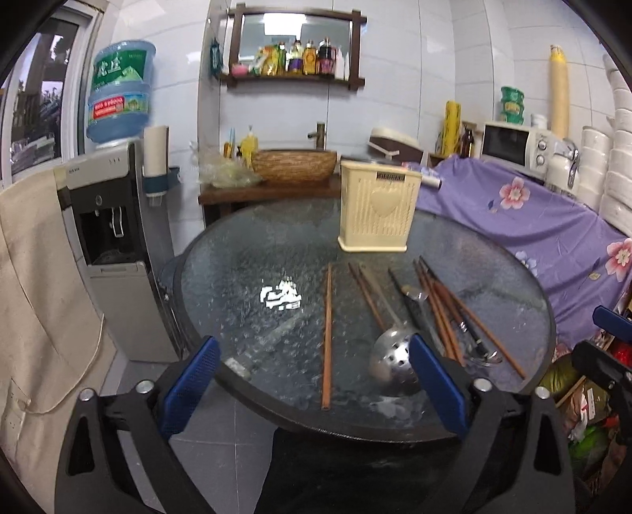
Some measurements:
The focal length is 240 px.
### Is the surface at (497, 273) less than 0.3 m away from where the picture was taken?
[A] No
[B] Yes
[A]

### how far between the surface at (250, 464) and the surface at (497, 273)
[A] 0.937 m
[B] 1.519 m
[A]

### Give me the direct distance from the surface at (210, 242) to the surface at (166, 284).
[A] 0.284 m
[B] 0.460 m
[B]

### How far does the surface at (210, 242) lie from the point of view of this shot?
[A] 0.239 m
[B] 0.467 m
[B]

### How far away does the surface at (424, 433) sit from the point where this was shot?
[A] 0.244 m
[B] 0.388 m
[C] 0.154 m
[D] 0.097 m
[C]

### depth from camera for the surface at (171, 383)
[A] 0.043 m
[B] 0.074 m
[B]

### Which is farther away in this picture, the surface at (250, 464) or the surface at (237, 274)?
[A] the surface at (237, 274)
[B] the surface at (250, 464)
[B]

